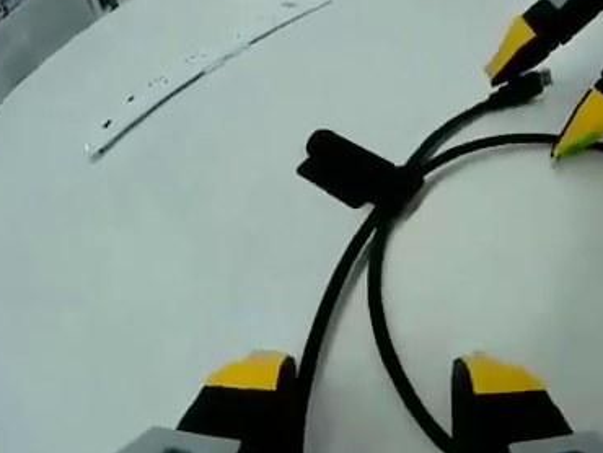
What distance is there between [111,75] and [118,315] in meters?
0.311

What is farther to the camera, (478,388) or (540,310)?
(540,310)

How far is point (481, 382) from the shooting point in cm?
8.2

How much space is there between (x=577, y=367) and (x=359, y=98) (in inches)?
7.77

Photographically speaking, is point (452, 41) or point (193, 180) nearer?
point (193, 180)

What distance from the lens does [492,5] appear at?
263 mm

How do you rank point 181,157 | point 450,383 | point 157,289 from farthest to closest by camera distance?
point 181,157, point 157,289, point 450,383

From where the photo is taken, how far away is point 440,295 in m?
0.133

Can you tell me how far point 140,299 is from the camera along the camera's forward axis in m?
0.167

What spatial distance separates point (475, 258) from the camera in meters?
0.138

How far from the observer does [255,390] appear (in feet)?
0.291

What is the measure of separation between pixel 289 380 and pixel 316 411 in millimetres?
34

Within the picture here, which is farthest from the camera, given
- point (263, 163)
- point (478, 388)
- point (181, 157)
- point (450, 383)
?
point (181, 157)

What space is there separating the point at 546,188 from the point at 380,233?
9.3 cm

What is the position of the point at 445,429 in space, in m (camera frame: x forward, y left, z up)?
(0.105, -0.049, -0.078)

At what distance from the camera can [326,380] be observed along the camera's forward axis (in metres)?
0.127

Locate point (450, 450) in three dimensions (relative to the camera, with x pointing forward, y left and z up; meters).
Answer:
(0.097, -0.048, -0.083)

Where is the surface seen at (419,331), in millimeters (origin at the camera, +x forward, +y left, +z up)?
(128, -46, -43)

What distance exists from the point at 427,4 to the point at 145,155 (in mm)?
300

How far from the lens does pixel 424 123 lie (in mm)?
187

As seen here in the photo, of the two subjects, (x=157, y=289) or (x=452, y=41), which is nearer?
(x=157, y=289)

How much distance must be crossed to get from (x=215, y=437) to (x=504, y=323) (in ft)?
0.377

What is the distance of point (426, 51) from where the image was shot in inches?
9.02
